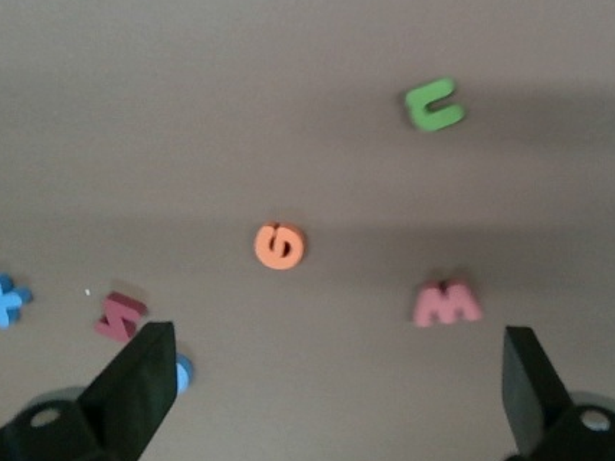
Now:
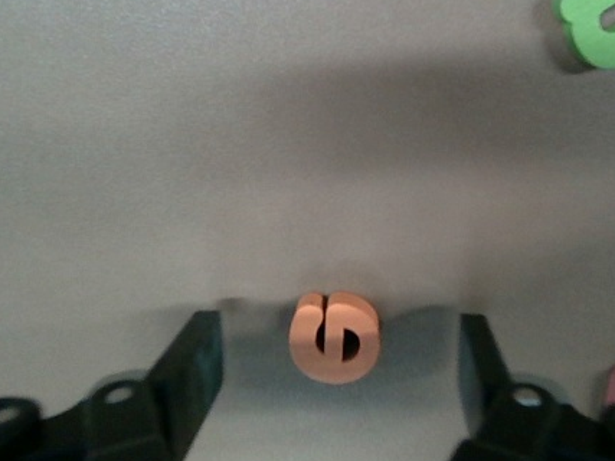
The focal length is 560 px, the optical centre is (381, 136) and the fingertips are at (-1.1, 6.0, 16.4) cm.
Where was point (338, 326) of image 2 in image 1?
[282, 239]
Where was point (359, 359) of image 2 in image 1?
[291, 257]
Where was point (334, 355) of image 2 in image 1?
[278, 253]
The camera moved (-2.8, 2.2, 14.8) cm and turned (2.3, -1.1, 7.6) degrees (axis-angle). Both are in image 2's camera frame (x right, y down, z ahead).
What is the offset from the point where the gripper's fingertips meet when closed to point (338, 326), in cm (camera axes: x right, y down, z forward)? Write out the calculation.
Same point in image 1: (282, 239)
Lens distortion: small
Corrected for the turn = (282, 239) rotated by (-2.3, 1.1, -7.6) degrees = (308, 274)
Shift in y = 274 − 326 = -52 px
Pixels from centre = 274 − 136 = 138 px
Depth = (focal length × move down − pixels from centre × move ahead) / shift = (560 × 2.2 − 138 × 14.8) / (-52) = (1232 − 2042.4) / (-52) = -810.4 / (-52) = 15.6 cm
Right of the camera = (x − centre x) × depth / focal length = (338 − 381) × 15.6 / 560 = -1.2 cm
Down from the camera = (y − centre y) × depth / focal length = (326 − 136) × 15.6 / 560 = 5.3 cm
Offset = (right, down, depth) − fingertips = (-1.2, 5.3, 15.6) − (-1.1, 6.0, 16.4) = (-0.1, -0.7, -0.8) cm
If I closed now, would that point be between the fingertips? yes
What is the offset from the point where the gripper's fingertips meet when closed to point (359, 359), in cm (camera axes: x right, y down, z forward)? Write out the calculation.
Same point in image 1: (291, 257)
Lens distortion: small
Corrected for the turn = (291, 257) rotated by (-2.3, 1.1, -7.6) degrees = (320, 291)
Shift in y = 291 − 359 = -68 px
Pixels from centre = 291 − 136 = 155 px
Depth = (focal length × move down − pixels from centre × move ahead) / shift = (560 × 2.2 − 155 × 14.8) / (-68) = (1232 − 2294) / (-68) = -1062 / (-68) = 15.6 cm
Right of the camera = (x − centre x) × depth / focal length = (359 − 381) × 15.6 / 560 = -0.6 cm
Down from the camera = (y − centre y) × depth / focal length = (359 − 136) × 15.6 / 560 = 6.2 cm
Offset = (right, down, depth) − fingertips = (-0.6, 6.2, 15.6) − (-1.1, 6.0, 16.4) = (0.5, 0.2, -0.8) cm
If I closed now, would that point be between the fingertips? yes
